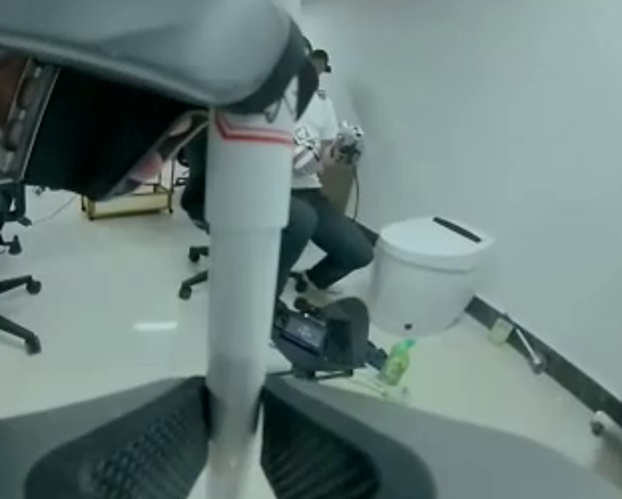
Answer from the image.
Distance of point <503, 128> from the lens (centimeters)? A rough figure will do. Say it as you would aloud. one hundred sixty-four centimetres
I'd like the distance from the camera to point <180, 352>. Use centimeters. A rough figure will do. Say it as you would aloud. one hundred five centimetres
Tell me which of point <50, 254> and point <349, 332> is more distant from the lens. point <50, 254>
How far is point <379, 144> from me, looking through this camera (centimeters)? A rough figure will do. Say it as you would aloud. two hundred fifty-two centimetres
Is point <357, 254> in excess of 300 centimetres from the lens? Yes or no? no
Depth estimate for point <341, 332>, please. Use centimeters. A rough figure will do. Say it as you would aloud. eighty-six centimetres
